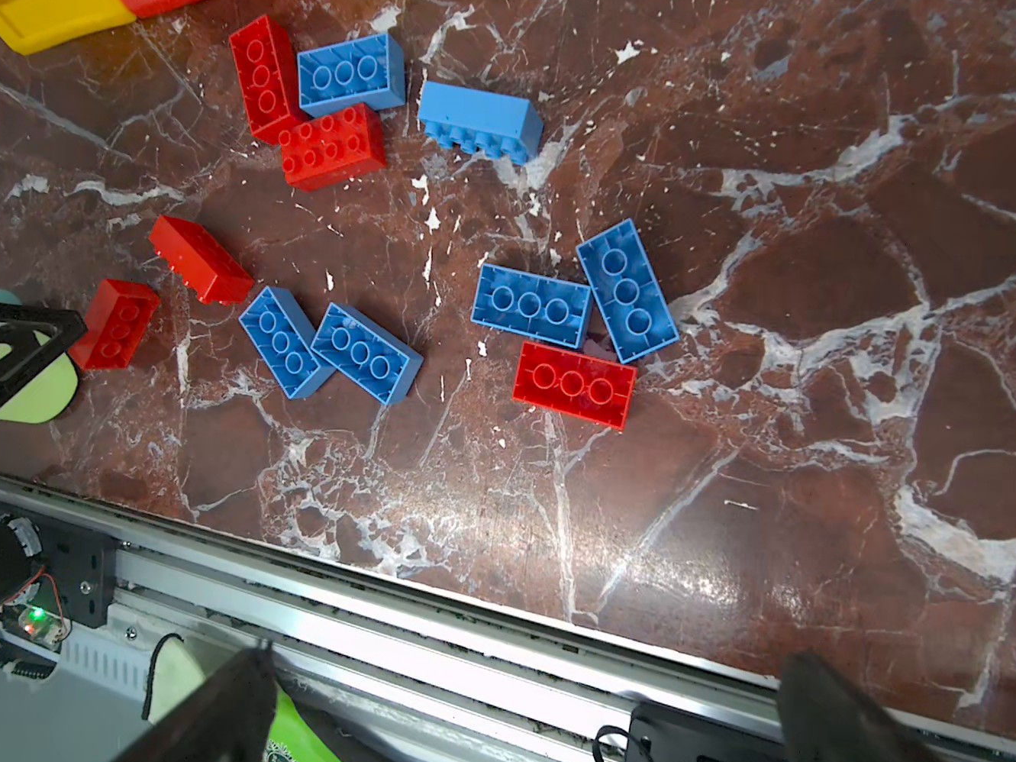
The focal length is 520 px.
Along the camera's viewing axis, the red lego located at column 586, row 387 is 28.3 centimeters out.
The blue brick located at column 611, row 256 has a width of 3.3 centimeters.
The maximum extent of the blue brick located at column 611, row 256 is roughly 6.5 centimeters.
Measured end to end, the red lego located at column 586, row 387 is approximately 6.4 centimeters.
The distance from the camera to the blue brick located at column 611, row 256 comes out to 27.6 centimeters.
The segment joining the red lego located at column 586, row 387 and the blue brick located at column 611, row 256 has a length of 6.7 centimeters.
